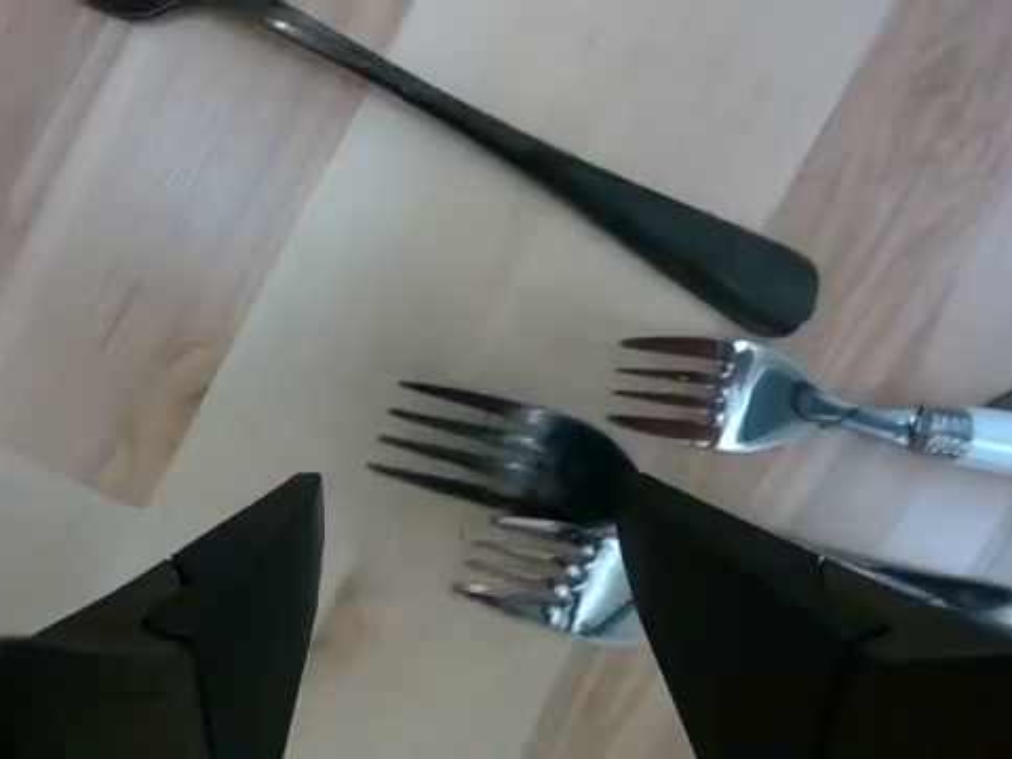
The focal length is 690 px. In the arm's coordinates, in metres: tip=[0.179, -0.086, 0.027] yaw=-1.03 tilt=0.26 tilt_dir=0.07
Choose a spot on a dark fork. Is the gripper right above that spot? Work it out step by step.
Dark fork: pixel (498, 448)
Going straight down, the gripper lands at: (439, 458)
Error right in the picture ~ 0.013 m
Error up in the picture ~ 0.002 m
Picture right, in the arm's axes = (cos(yaw), sin(yaw)) = (cos(-1.03), sin(-1.03)) = (0.515, -0.857)
Picture up, in the arm's axes = (-sin(yaw), cos(yaw)) = (0.857, 0.515)
Move = error right * picture right + error up * picture up = 0.013 * (0.515, -0.857) + 0.002 * (0.857, 0.515) = (0.008, -0.010) m
Target = tip + move = (0.179, -0.086) + (0.008, -0.010) = (0.187, -0.096) m
Length of the move = sqrt(0.008**2 + (-0.010)**2) = 0.013 m
Lined up (within 0.02 m)? 0.013 < 0.02, so yes
